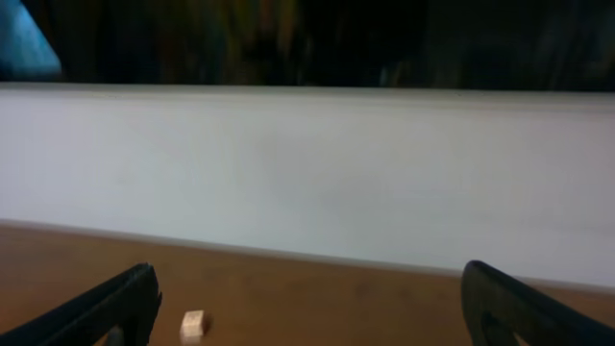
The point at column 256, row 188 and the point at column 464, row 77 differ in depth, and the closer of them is the point at column 464, row 77.
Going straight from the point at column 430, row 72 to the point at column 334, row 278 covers 18.1 inches.
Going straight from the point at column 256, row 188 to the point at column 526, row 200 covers 22.8 inches.
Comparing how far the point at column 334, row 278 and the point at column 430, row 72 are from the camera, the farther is the point at column 334, row 278.
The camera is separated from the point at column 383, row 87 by 24.0 inches.
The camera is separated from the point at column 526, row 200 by 24.7 inches.
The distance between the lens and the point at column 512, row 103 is 22.5 inches.
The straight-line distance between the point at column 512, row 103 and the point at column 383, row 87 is 9.3 inches.
